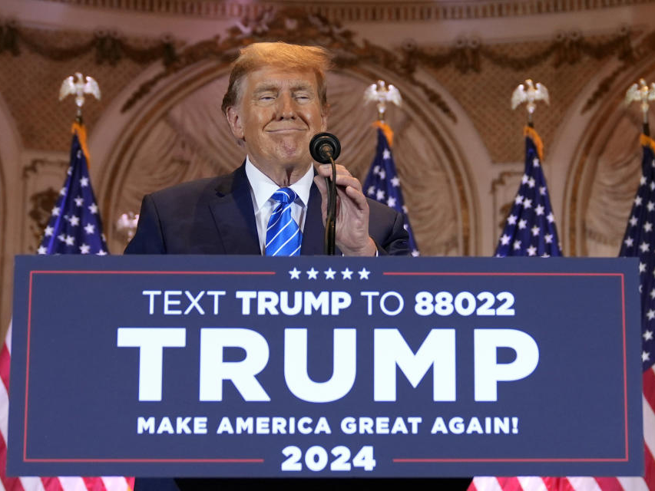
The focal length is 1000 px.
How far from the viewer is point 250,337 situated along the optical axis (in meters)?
1.62

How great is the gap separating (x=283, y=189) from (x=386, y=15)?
271 inches

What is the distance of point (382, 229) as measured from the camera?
2421 mm

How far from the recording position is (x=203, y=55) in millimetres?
8740

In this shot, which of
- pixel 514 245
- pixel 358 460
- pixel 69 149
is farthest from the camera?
pixel 69 149

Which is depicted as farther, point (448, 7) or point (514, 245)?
point (448, 7)

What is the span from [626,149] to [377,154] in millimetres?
2473

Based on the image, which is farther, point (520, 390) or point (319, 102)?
point (319, 102)

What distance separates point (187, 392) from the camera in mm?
1603

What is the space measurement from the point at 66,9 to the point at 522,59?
3.93 m

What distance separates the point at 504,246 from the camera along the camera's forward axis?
651cm

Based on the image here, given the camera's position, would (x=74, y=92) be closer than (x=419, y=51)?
Yes

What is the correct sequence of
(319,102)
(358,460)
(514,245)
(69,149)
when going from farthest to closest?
(69,149) → (514,245) → (319,102) → (358,460)

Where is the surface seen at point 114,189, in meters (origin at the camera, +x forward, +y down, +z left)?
(8.46, -0.48, 1.80)

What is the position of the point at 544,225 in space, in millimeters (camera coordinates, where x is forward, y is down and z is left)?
(6513, -133, -1411)

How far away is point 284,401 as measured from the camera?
1602 millimetres

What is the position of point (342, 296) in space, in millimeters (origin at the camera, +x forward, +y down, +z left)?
(1631, 83, -25)

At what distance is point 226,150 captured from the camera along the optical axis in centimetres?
868

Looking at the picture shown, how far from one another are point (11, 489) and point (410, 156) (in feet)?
15.0

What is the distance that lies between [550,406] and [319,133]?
0.68 m

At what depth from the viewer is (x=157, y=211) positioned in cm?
224

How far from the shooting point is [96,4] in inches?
338

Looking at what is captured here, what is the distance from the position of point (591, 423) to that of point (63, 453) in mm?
839
